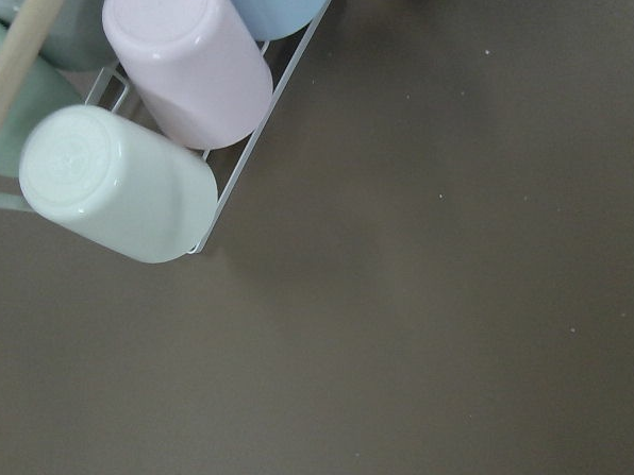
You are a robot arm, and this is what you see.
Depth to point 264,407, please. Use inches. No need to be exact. approximately 15 in
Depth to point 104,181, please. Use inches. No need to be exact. approximately 9 in
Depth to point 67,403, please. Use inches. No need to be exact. approximately 15 in
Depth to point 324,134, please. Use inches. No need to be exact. approximately 15 in
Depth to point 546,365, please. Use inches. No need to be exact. approximately 14 in
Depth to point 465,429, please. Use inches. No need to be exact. approximately 14 in
